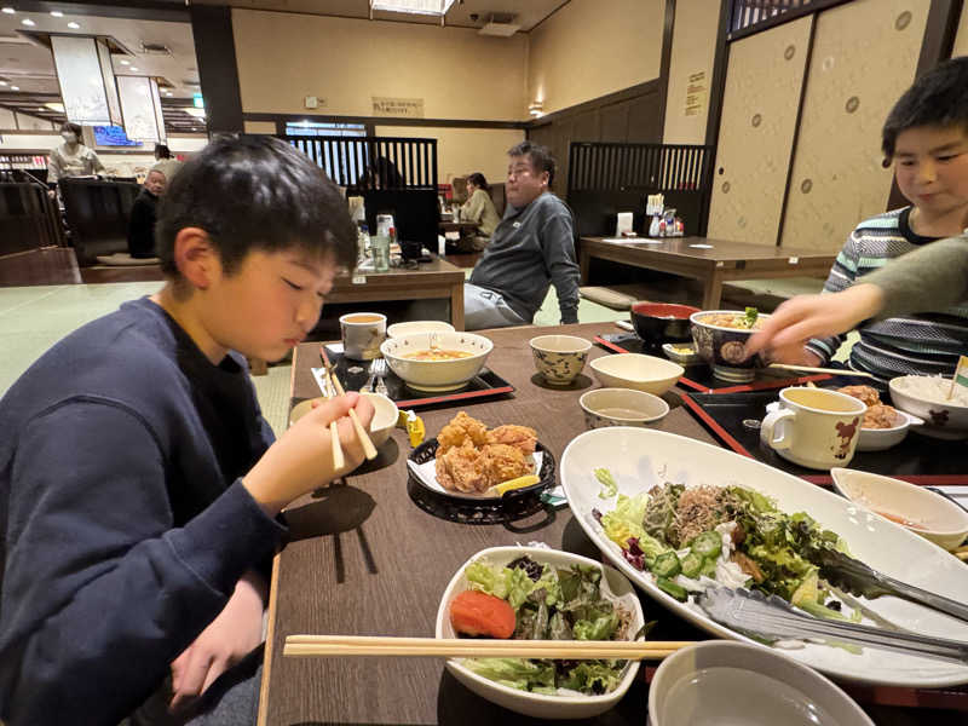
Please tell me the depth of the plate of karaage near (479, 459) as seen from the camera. About 55.2 cm
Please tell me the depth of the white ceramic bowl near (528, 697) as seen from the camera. About 32.5 cm
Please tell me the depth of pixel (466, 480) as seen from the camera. About 53.5 cm
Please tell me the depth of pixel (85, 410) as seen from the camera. About 43.4 cm
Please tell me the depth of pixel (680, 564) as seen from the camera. About 41.5 cm
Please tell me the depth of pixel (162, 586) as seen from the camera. About 41.4 cm
